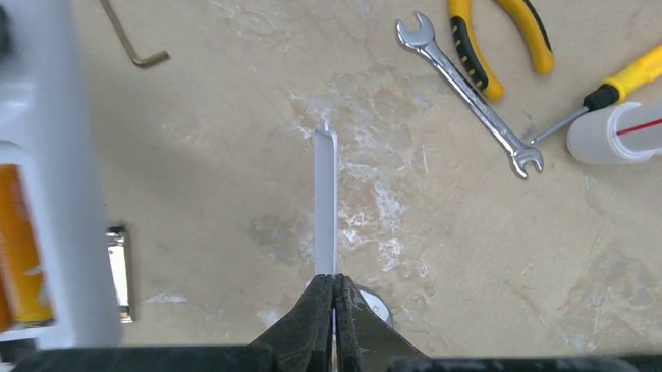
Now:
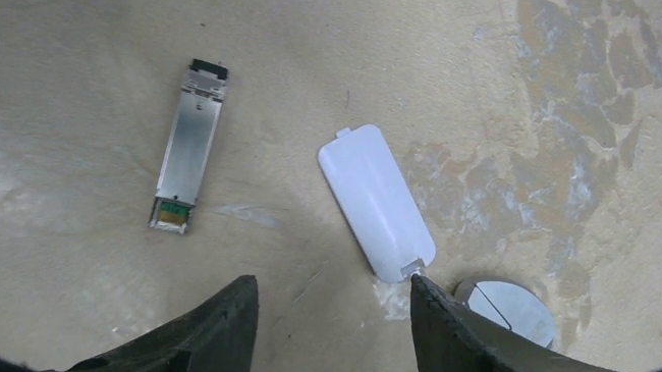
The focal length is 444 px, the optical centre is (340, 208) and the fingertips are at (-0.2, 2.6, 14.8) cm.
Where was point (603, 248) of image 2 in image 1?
[425, 237]
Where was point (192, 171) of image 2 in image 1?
[122, 288]
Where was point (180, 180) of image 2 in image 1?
[120, 295]
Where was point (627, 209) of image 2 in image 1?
[435, 203]
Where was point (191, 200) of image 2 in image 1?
[126, 303]
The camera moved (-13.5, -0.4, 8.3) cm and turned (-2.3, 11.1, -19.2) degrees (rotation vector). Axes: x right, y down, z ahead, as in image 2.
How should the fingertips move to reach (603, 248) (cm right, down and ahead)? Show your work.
Match in image 1: (425, 237)
Lens distortion: small
Without the rotation = (425, 237) rotated by (2.3, -11.1, 19.2) degrees = (328, 231)
Shift in x = 328 - 603 = -275 px
Pixels from centre = 328 - 340 = -12 px
Depth = (focal length × move right - pixels from centre × move ahead) / shift = (444 × (-13.5) - (-12) × 8.3) / (-275) = (-5994 - (-99.6)) / (-275) = -5894.4 / (-275) = 21.4 cm
Right of the camera = (x - centre x) × depth / focal length = (603 - 340) × 21.4 / 444 = 12.7 cm
Down from the camera = (y - centre y) × depth / focal length = (248 - 208) × 21.4 / 444 = 1.9 cm
From the fingertips = (right, down, depth) - fingertips = (12.7, 1.9, 21.4) - (-0.2, 2.6, 14.8) = (12.9, -0.7, 6.6) cm
If I closed now, would that point be between the fingertips? no
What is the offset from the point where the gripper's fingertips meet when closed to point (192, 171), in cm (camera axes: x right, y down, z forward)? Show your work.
Match in image 1: (122, 288)
Lens distortion: small
Without the rotation = (122, 288) rotated by (2.3, -11.1, 19.2) degrees = (-9, 178)
Shift in x = -9 - 192 = -201 px
Pixels from centre = -9 - 340 = -349 px
Depth = (focal length × move right - pixels from centre × move ahead) / shift = (444 × (-13.5) - (-349) × 8.3) / (-201) = (-5994 - (-2896.7)) / (-201) = -3097.3 / (-201) = 15.4 cm
Right of the camera = (x - centre x) × depth / focal length = (192 - 340) × 15.4 / 444 = -5.1 cm
Down from the camera = (y - centre y) × depth / focal length = (171 - 208) × 15.4 / 444 = -1.3 cm
From the fingertips = (right, down, depth) - fingertips = (-5.1, -1.3, 15.4) - (-0.2, 2.6, 14.8) = (-4.9, -3.9, 0.6) cm
If I closed now, would that point be between the fingertips? no
